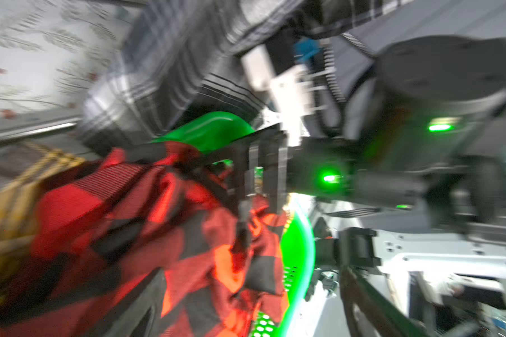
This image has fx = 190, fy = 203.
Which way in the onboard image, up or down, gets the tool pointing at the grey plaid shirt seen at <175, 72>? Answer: up
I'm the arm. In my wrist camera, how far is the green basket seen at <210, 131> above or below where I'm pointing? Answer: 1.4 cm up
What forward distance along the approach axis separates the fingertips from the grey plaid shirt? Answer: 10.9 cm
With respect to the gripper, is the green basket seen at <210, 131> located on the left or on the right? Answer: left
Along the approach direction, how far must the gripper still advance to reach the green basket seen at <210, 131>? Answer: 18.9 cm
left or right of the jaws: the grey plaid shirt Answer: left
